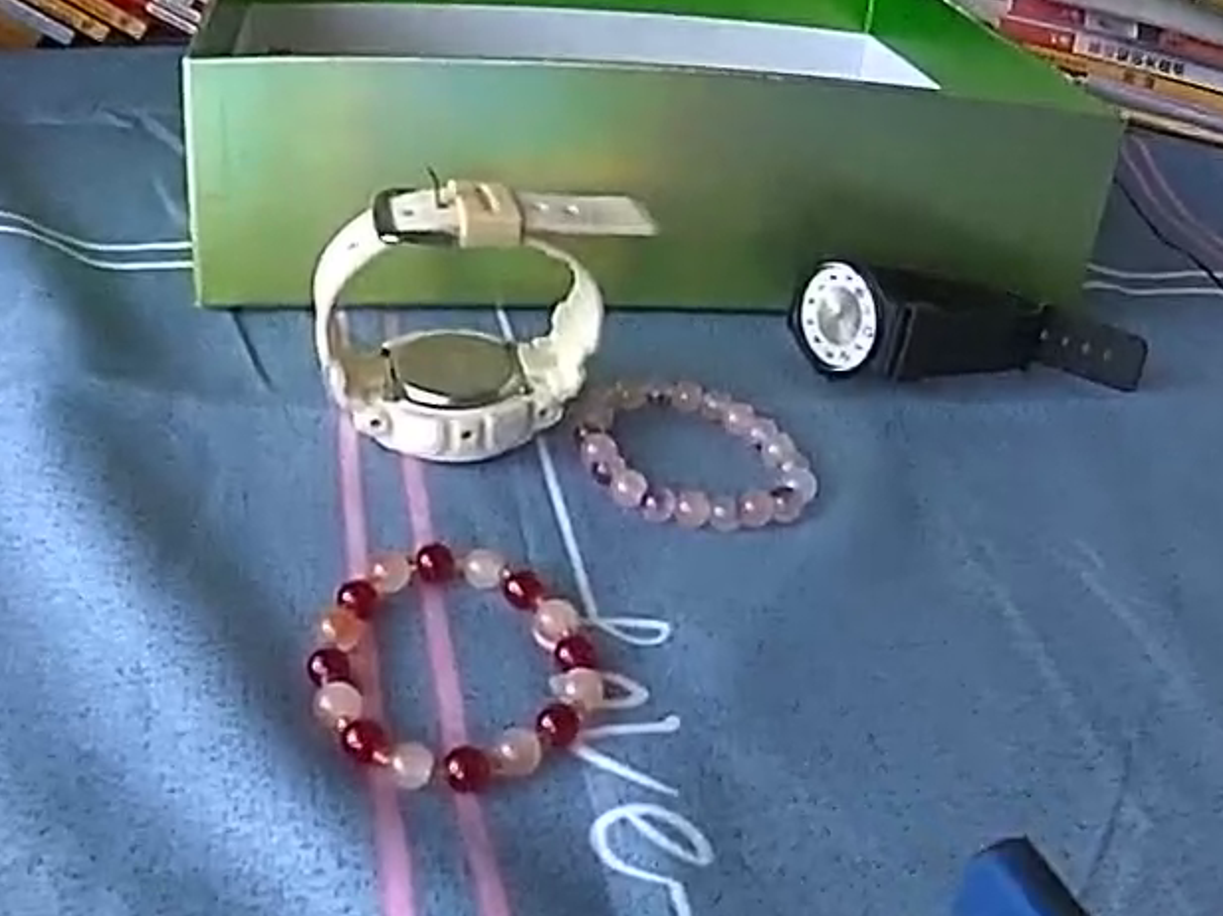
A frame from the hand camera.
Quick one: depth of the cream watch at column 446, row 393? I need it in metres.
0.274 metres
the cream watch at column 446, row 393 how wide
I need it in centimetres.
6.2 centimetres
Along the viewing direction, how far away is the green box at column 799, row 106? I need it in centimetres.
30.4 centimetres
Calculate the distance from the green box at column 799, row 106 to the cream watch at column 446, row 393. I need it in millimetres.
128 millimetres
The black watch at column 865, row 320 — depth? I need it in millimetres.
303 millimetres
